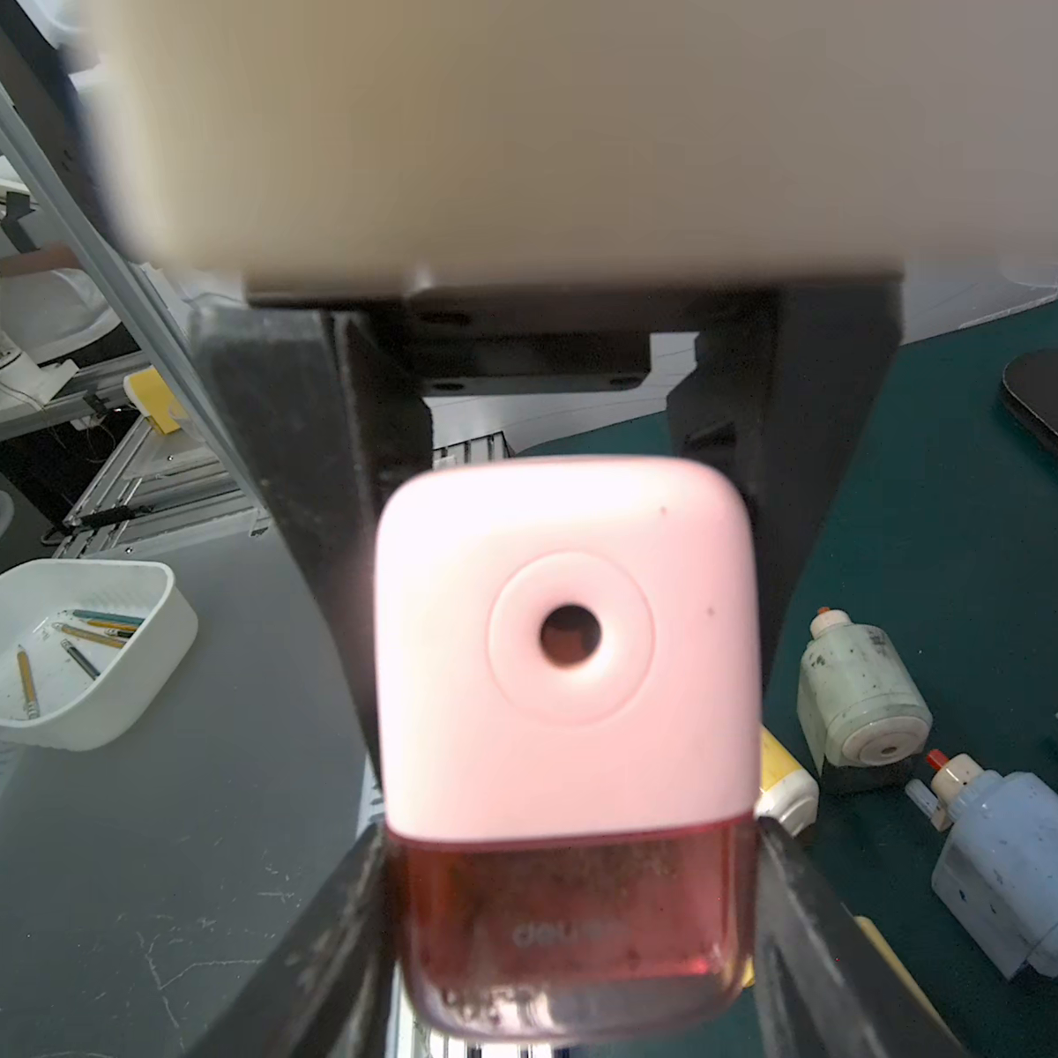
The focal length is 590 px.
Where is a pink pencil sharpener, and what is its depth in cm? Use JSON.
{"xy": [564, 578], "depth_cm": 7.2}
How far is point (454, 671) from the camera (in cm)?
7.3
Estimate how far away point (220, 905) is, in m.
0.402
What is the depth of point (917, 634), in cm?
45.3
